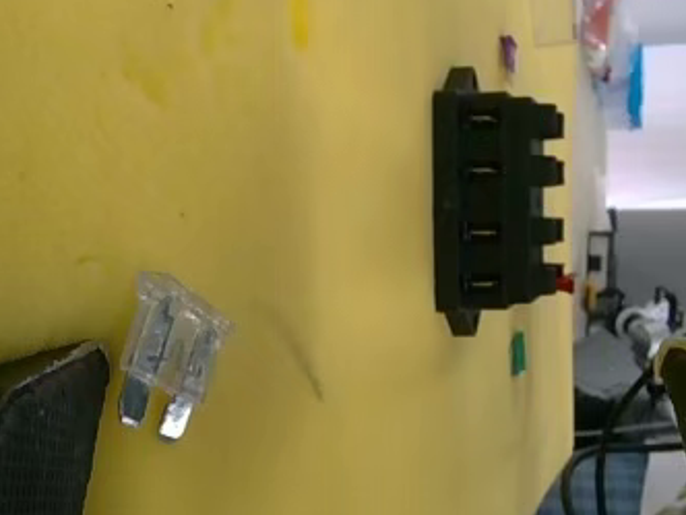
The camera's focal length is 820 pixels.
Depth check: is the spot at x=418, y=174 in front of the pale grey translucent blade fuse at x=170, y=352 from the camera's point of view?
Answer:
No
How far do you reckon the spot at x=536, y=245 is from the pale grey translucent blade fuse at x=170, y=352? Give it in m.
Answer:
0.162 m
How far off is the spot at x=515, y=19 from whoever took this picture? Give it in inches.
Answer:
14.2 in
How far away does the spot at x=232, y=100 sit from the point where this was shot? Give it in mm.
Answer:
123 mm
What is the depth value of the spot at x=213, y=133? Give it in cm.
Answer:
11.7 cm
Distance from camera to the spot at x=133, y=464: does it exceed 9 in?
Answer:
No
